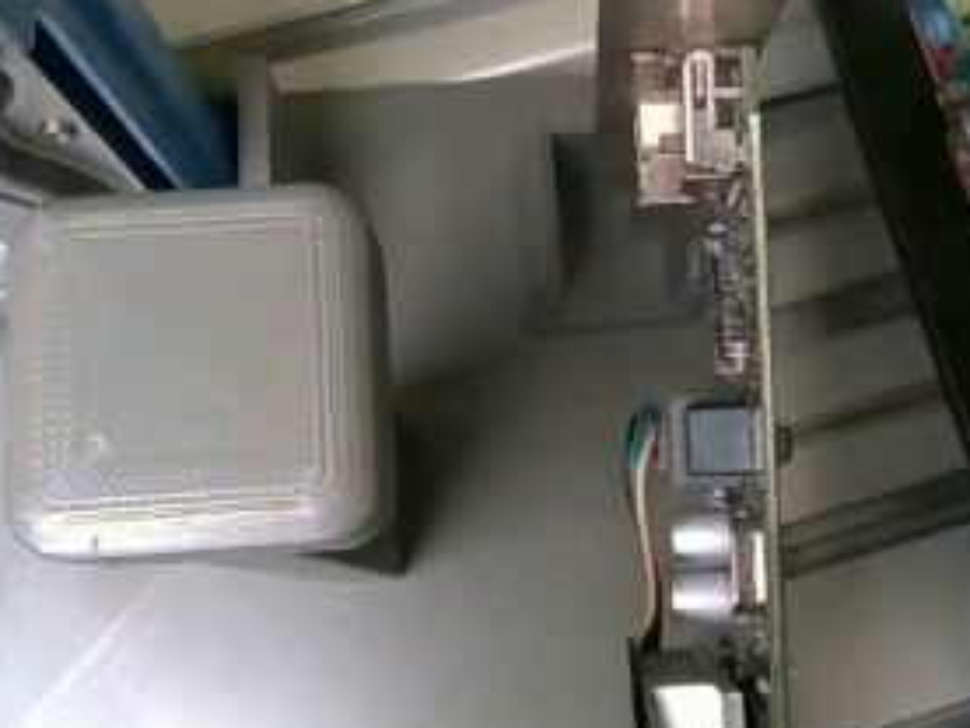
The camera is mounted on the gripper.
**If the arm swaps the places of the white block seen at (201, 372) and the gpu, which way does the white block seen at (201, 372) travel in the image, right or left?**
right

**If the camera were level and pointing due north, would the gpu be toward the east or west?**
east

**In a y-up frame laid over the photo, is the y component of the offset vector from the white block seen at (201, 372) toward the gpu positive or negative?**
negative

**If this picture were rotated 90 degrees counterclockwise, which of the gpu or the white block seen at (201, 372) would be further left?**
the white block

